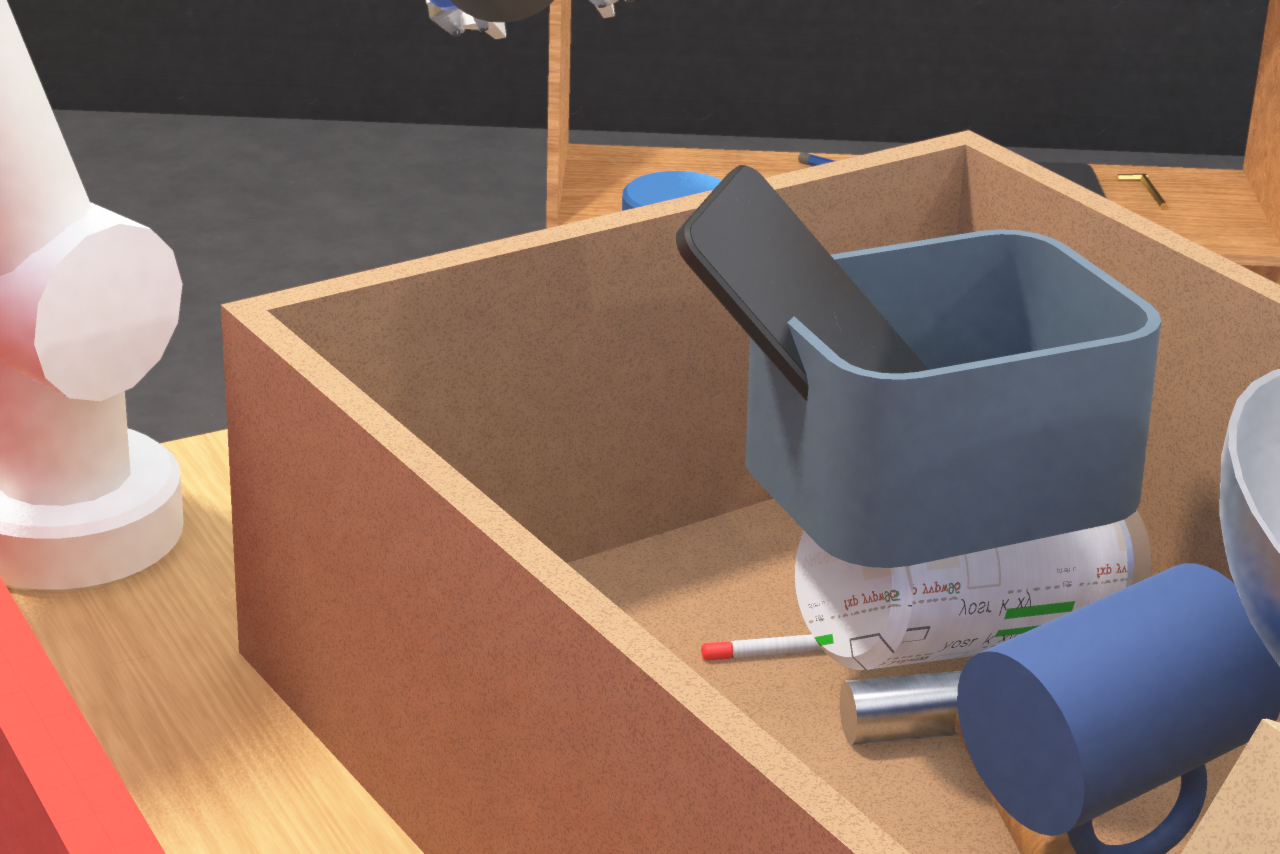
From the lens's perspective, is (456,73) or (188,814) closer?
(188,814)

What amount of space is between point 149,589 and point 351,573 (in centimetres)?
20.5

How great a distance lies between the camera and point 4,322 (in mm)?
1082

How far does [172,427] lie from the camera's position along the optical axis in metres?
3.10

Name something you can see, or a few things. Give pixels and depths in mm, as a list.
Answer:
- bin [966, 422]: 966 mm

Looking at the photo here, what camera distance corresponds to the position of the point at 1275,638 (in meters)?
0.84

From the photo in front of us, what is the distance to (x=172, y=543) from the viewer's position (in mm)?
1172

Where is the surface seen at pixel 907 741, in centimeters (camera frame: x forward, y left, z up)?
(105.6, -11.3, -13.3)

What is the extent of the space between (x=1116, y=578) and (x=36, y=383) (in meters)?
0.48

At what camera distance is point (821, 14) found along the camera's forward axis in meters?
3.92

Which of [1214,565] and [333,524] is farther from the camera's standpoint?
[1214,565]

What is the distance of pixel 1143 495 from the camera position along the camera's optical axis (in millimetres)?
1161

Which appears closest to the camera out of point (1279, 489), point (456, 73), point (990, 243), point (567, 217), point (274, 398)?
point (1279, 489)

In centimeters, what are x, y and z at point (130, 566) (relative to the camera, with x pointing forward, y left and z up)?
(114.9, 23.4, -6.4)

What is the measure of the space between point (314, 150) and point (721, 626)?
2.88 m

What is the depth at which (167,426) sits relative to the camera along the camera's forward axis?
310.0 cm

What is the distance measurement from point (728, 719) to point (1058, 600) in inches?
12.98

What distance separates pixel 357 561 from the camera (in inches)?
38.18
